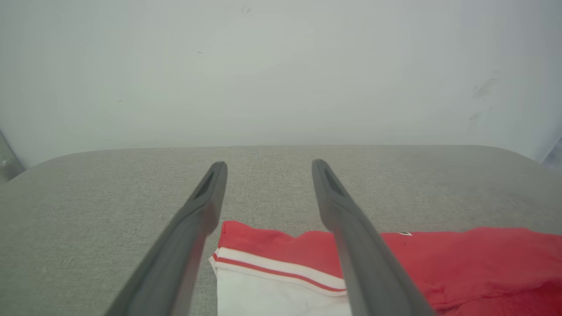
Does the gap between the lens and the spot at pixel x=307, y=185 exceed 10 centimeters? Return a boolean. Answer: True
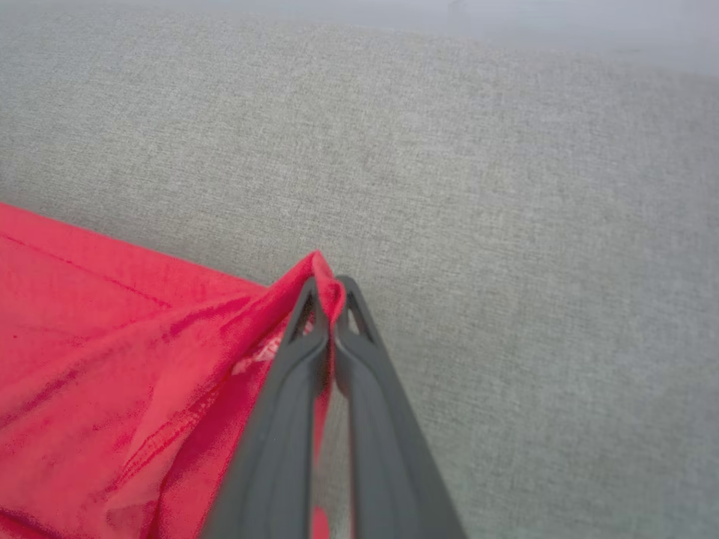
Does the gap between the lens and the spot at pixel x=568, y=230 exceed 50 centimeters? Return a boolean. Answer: False
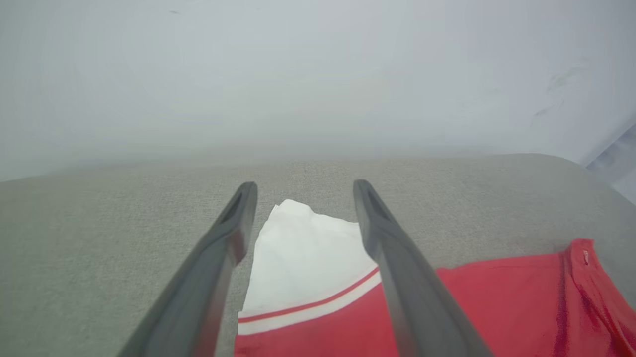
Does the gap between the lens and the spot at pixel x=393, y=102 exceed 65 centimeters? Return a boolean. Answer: False
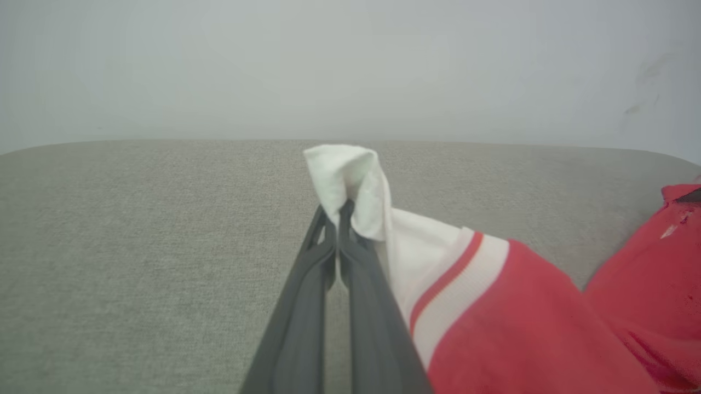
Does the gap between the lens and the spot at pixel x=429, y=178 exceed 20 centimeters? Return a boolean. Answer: True
